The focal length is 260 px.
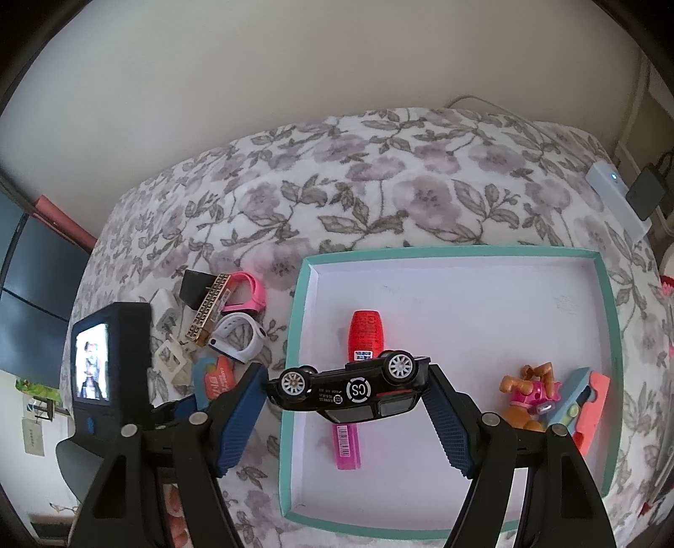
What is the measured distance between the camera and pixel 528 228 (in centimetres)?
20.7

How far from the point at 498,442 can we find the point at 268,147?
45.7 cm

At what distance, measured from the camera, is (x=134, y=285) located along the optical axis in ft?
1.167

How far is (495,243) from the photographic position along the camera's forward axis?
0.700 feet

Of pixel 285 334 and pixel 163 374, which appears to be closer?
pixel 285 334

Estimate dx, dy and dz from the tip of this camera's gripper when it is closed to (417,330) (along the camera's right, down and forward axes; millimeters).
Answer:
(61, -9, 76)

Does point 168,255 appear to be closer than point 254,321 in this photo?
No

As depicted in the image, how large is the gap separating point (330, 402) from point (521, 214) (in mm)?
258

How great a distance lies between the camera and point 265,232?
0.960 feet

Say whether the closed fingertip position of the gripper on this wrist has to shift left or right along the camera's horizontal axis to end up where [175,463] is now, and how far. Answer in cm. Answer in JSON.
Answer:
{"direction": "left", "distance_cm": 4.6}

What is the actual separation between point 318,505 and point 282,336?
163mm

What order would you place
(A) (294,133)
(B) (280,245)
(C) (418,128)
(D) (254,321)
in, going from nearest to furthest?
(D) (254,321)
(B) (280,245)
(C) (418,128)
(A) (294,133)

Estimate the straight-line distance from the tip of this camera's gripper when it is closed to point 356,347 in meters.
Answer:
0.067

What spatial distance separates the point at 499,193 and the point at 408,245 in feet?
0.412

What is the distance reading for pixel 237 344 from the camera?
25.0 centimetres

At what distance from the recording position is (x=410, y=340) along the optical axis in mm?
204

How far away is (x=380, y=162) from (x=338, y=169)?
5.3 centimetres

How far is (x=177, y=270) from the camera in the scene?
0.323 meters

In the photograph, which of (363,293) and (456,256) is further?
(363,293)

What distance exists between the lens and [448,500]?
147mm

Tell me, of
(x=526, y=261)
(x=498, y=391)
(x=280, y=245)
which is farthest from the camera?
(x=280, y=245)

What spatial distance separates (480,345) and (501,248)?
0.267ft

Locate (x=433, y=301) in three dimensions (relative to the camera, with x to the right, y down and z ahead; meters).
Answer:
(0.077, 0.003, 0.209)

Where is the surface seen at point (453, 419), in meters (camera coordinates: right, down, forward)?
(0.038, 0.041, 0.075)

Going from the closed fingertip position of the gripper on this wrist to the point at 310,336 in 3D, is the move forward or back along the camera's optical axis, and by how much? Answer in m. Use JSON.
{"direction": "forward", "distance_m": 0.099}

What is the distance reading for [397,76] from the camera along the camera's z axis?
0.951 feet

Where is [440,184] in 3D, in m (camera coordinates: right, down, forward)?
(0.107, -0.122, 0.247)
